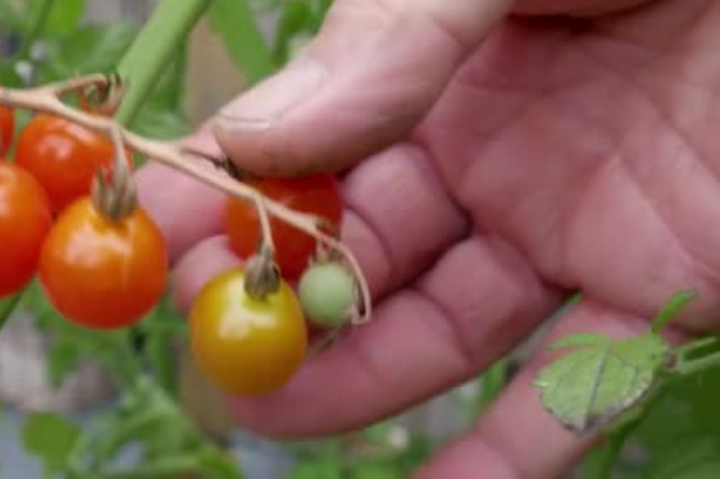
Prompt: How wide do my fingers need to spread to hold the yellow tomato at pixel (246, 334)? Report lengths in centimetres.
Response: about 2.1 cm

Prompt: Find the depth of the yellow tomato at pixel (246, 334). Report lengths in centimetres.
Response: about 28.3 cm

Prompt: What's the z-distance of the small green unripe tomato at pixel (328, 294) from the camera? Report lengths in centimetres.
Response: about 28.6 cm

